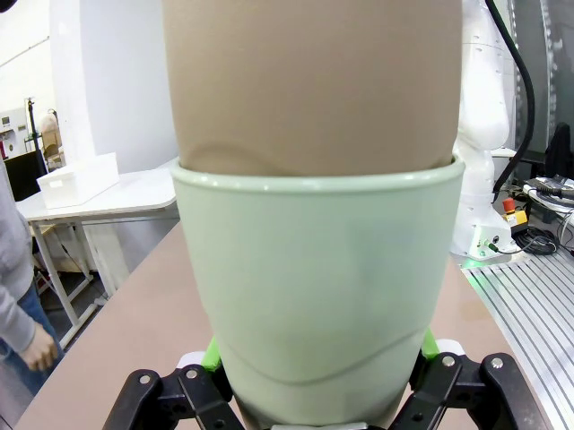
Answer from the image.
<question>Depth comparison between pixel (21, 147) and pixel (206, 343): which is farther? Use a full sentence.</question>
<answer>Given pixel (21, 147) and pixel (206, 343), the farther one from the lens is pixel (21, 147).</answer>
<question>Pixel (73, 157) or pixel (54, 118), farther from camera? Use a full sentence.</question>
<answer>For pixel (73, 157) versus pixel (54, 118), the deeper object is pixel (54, 118).</answer>
<question>how far between pixel (154, 117) and pixel (50, 143)
No need to be exact. Use a full sentence.</question>
<answer>Pixel (154, 117) and pixel (50, 143) are 3 ft apart.</answer>
<question>Which sits in front relative to the camera, pixel (96, 159) or pixel (50, 143)? Use a full sentence.</question>
<answer>Out of pixel (96, 159) and pixel (50, 143), closest to the camera is pixel (96, 159).</answer>
<question>Depth to pixel (154, 117), please. No need to be exact. Use a full sentence.</question>
<answer>From where the picture was taken, pixel (154, 117) is about 8 ft away.</answer>
